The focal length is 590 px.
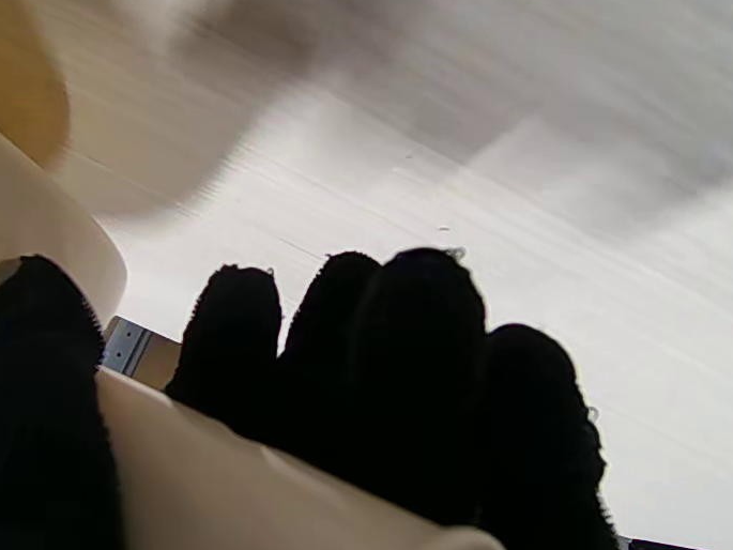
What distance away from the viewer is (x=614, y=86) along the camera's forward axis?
0.121 m

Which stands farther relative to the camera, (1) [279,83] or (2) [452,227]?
(2) [452,227]

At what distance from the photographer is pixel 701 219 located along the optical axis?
5.84 inches

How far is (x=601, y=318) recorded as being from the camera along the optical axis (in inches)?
8.13

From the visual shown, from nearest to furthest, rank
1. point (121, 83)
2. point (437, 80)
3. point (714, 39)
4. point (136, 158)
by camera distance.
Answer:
1. point (714, 39)
2. point (437, 80)
3. point (121, 83)
4. point (136, 158)

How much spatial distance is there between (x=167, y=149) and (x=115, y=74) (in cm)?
3.3

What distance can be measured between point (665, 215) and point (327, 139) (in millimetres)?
87

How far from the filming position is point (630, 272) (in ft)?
0.580

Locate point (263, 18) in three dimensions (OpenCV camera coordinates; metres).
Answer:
(-0.023, -0.057, 0.131)

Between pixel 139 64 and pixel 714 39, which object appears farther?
pixel 139 64

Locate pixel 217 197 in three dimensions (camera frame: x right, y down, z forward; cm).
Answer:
(-5.5, -2.9, 21.2)

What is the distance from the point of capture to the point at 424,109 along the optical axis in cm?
14.2

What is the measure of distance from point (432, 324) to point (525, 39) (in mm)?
65

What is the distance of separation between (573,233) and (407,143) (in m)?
0.053

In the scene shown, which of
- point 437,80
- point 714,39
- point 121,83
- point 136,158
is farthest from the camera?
point 136,158

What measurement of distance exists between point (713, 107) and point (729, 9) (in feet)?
0.072

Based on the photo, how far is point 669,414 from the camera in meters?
0.267

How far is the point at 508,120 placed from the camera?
5.43 inches

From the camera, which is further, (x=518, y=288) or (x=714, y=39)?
(x=518, y=288)

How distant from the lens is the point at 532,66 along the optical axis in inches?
4.83

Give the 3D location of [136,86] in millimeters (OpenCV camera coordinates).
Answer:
(-67, -55, 166)

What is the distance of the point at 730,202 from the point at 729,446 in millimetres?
184

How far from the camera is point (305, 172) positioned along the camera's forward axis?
18.2 cm
